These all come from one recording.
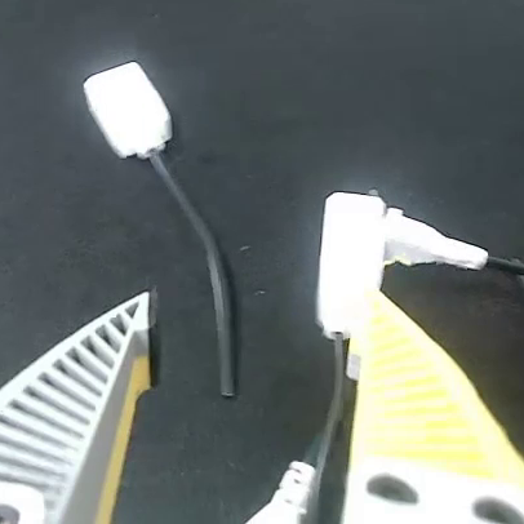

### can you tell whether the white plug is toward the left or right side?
left

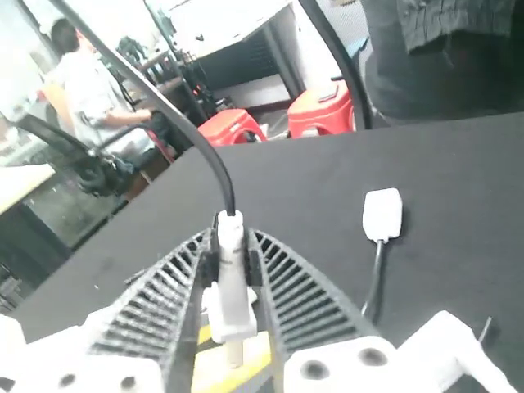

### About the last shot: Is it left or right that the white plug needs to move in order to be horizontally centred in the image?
left

